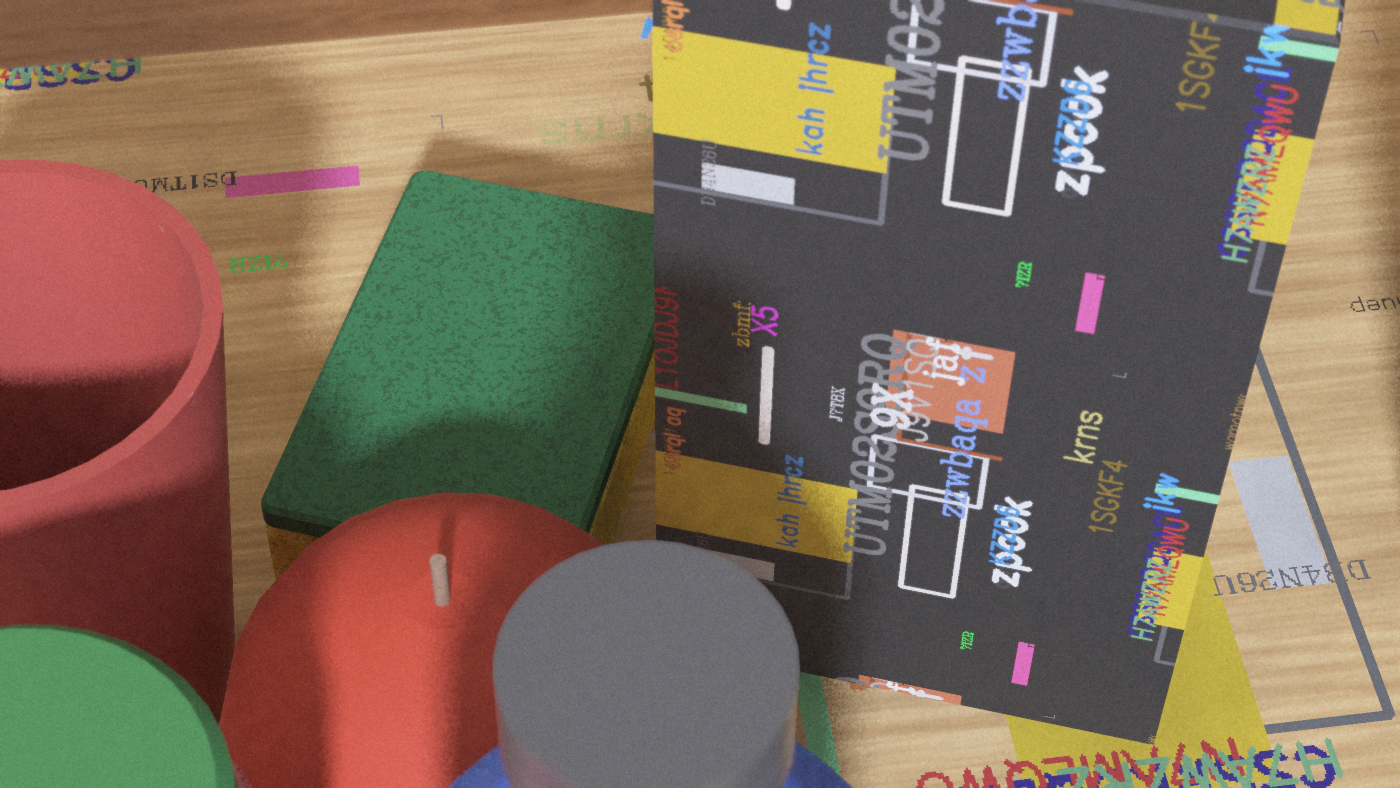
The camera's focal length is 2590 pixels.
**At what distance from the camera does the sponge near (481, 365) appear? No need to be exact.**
roughly 485 millimetres

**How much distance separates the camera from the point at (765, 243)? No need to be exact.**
roughly 389 millimetres

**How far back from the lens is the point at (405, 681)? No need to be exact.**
roughly 391 millimetres

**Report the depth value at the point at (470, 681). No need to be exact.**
roughly 391 millimetres

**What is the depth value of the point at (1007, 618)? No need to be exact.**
roughly 446 millimetres

